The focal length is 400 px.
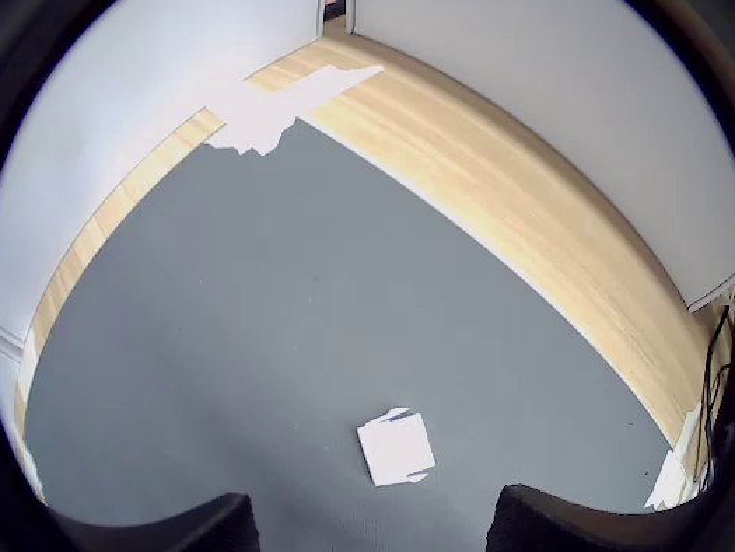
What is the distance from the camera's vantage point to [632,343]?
6.43 inches

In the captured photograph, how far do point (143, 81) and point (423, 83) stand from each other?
0.594ft

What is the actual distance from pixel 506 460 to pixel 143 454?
6.46 inches

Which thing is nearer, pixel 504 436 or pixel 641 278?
pixel 504 436

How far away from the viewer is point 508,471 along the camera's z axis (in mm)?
138

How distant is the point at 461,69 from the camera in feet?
0.706

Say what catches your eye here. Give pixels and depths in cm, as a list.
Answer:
- terminal (395,446): 13.6 cm

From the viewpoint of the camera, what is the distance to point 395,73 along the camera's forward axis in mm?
229

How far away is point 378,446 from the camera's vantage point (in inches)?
5.35

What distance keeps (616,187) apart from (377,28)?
0.200 m

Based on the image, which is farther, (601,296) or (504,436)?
(601,296)

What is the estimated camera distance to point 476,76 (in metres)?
0.211

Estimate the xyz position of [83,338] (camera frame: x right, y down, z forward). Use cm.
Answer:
(-15.6, 3.1, 15.0)

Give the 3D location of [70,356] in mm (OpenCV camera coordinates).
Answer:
(-170, 42, 145)

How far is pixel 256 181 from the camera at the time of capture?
0.188 metres

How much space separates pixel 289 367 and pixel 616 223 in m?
0.203

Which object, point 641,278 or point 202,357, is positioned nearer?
point 202,357

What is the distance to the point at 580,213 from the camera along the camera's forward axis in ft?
0.632
